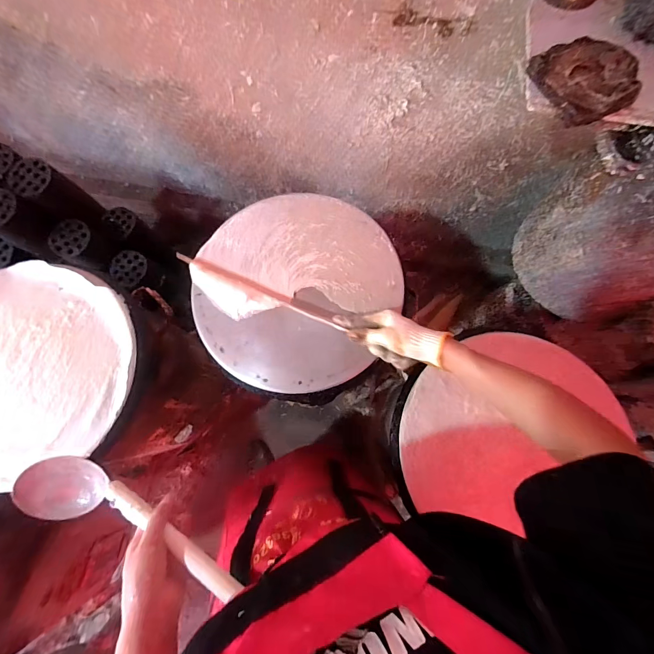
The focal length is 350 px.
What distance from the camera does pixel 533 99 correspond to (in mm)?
476

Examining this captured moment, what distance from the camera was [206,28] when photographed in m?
0.756

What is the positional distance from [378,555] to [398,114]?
94.4 centimetres

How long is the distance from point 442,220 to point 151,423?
3.746ft

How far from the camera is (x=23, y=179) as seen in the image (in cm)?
79.9

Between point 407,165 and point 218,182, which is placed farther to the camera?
point 218,182

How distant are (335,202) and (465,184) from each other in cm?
61.6

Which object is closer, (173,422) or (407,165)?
(173,422)

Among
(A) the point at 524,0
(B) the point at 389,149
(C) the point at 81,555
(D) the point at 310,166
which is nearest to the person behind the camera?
(A) the point at 524,0

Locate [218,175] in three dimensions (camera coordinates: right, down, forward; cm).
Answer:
(-40.4, -56.5, 127.8)

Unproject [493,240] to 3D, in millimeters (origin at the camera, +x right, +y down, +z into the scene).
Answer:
(642, -336, 1323)

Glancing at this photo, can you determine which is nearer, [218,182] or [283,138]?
[283,138]

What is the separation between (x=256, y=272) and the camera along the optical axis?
0.623 metres

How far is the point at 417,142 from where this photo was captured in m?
0.953

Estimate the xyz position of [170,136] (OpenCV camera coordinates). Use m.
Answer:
(-0.507, -0.619, 1.119)

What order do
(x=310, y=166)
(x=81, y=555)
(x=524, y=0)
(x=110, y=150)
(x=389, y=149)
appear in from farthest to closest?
1. (x=110, y=150)
2. (x=310, y=166)
3. (x=389, y=149)
4. (x=81, y=555)
5. (x=524, y=0)

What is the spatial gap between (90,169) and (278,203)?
1226 millimetres

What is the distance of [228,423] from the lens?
4.559ft

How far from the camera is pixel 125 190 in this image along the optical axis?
1.445 meters

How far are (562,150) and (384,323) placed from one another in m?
0.805

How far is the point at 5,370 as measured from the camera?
1.888ft

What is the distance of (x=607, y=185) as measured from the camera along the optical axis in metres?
0.638

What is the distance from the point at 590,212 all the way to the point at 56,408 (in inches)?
41.08
